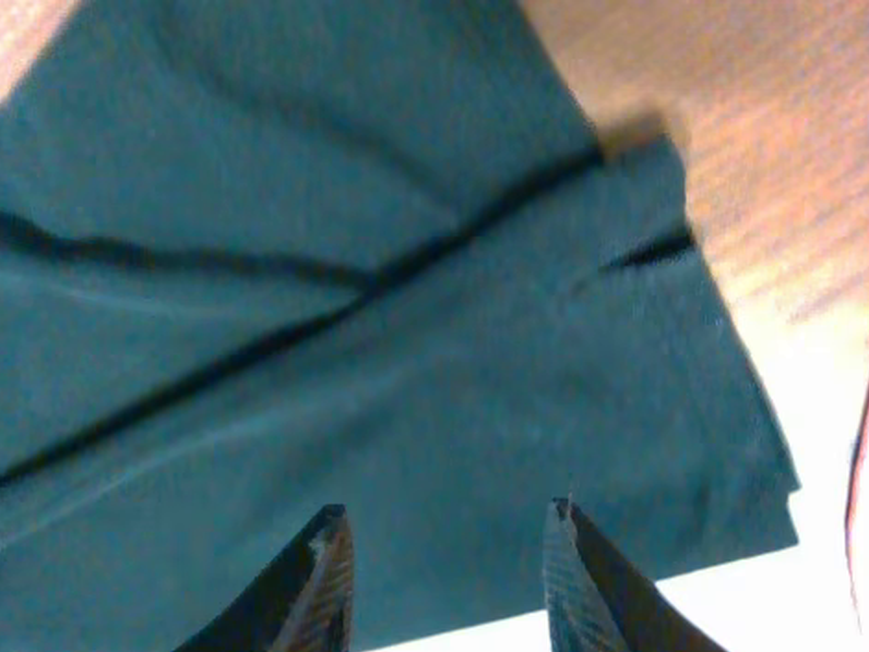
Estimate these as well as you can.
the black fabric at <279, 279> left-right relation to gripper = left
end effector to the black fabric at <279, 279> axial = 0.153 metres
